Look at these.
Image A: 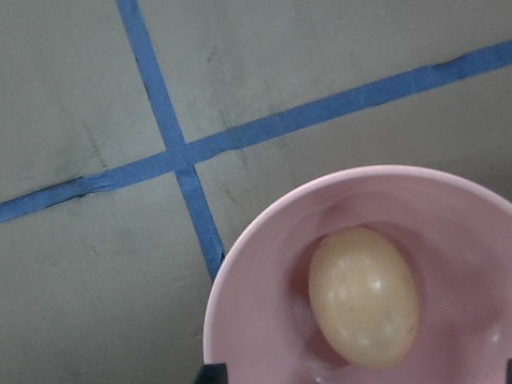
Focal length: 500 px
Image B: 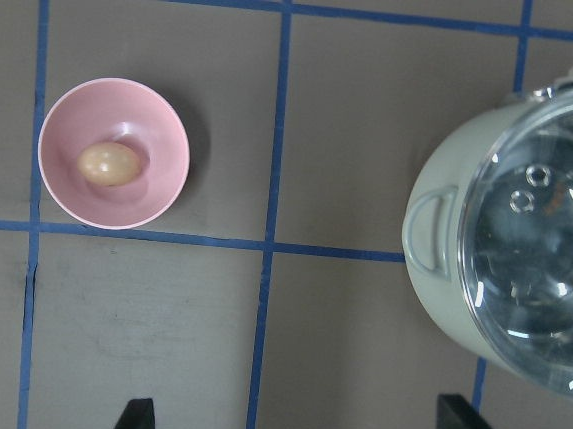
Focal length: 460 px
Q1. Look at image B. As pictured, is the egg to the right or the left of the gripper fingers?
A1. left

